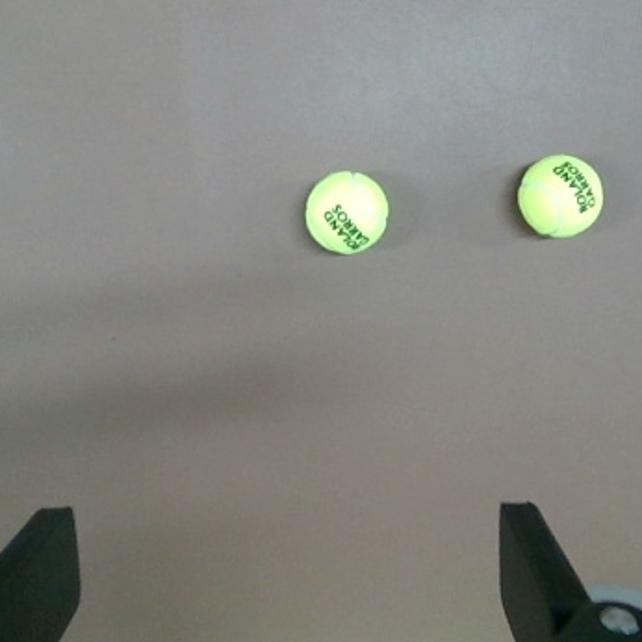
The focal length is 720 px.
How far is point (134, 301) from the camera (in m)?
0.65
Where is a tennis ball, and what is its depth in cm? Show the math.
Pixel: (346, 203)
Endpoints: (346, 171), (346, 253)
Span in the image = 253 − 171 = 82 px
True span ≈ 6.6 cm
Depth = focal length × true span ÷ span in the image = 720 × 6.6 ÷ 82 = 58.0 cm
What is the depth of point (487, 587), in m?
0.69
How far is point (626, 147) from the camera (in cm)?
63.0
